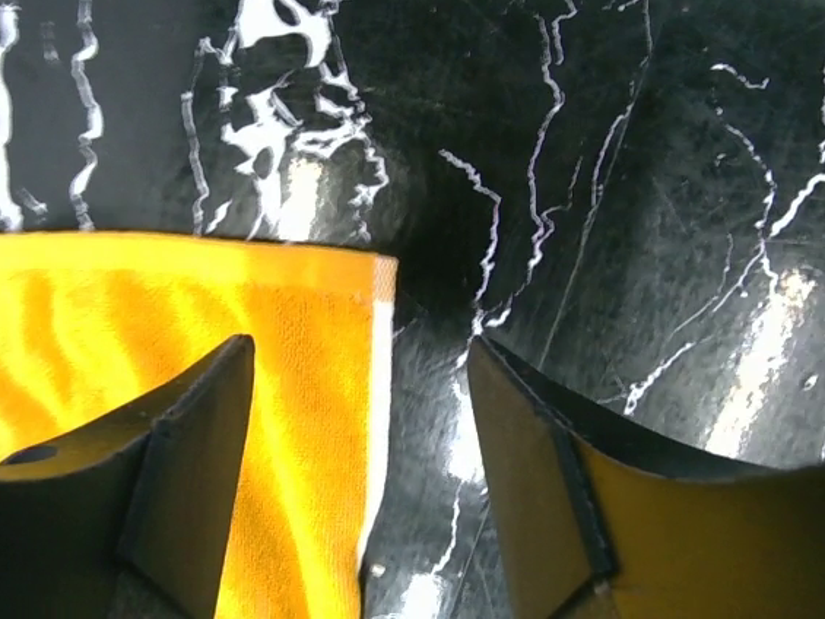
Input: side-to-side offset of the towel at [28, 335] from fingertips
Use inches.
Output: 4.7in left.
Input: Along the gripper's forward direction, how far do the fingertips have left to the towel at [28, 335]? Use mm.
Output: 34mm.
